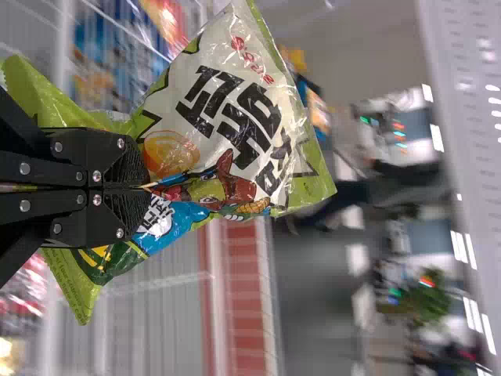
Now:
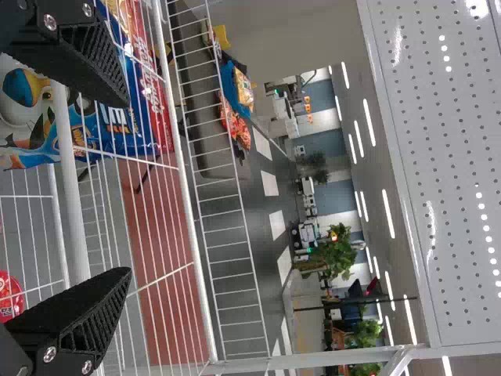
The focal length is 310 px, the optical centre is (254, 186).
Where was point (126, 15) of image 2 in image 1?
[169, 22]
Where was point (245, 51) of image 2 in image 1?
[322, 72]
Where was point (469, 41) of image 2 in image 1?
out of view
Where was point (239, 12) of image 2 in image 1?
[316, 34]
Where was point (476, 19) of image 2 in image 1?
out of view
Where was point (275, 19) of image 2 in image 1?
[355, 39]
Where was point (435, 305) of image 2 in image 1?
out of view
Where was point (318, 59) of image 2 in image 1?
[405, 80]
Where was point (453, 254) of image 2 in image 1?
out of view
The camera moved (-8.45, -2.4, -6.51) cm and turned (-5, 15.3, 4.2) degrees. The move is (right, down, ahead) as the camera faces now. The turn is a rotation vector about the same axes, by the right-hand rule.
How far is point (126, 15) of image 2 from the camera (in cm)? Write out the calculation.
Match in image 1: (169, 22)
Lens distortion: small
With the camera's turn undone = (169, 22) rotated by (5, -15.3, -4.2) degrees = (46, -28)
Disparity in x = 46 − 126 = -80 px
Pixels from centre = 46 − 254 = -208 px
Depth = (focal length × move right − pixels from centre × move ahead) / disparity = (310 × (-8.45) − (-208) × (-6.51)) / (-80) = (-2619.5 − 1354.08) / (-80) = -3973.58 / (-80) = 49.7 cm
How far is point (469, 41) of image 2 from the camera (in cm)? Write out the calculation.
Match in image 1: out of view, so can't triangulate
Depth by eye ≈ 44.5 cm
